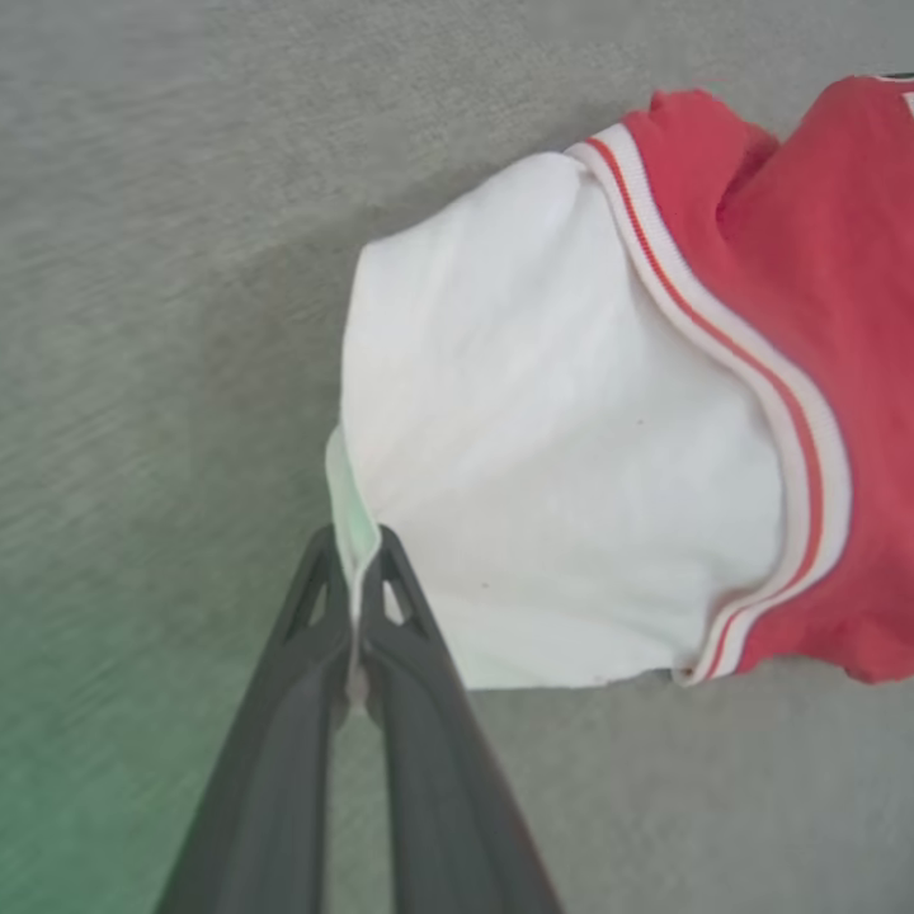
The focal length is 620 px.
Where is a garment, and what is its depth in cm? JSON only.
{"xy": [860, 258], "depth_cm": 15.8}
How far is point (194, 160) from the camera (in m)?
0.134
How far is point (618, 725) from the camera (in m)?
0.158
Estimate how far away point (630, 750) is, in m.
0.159
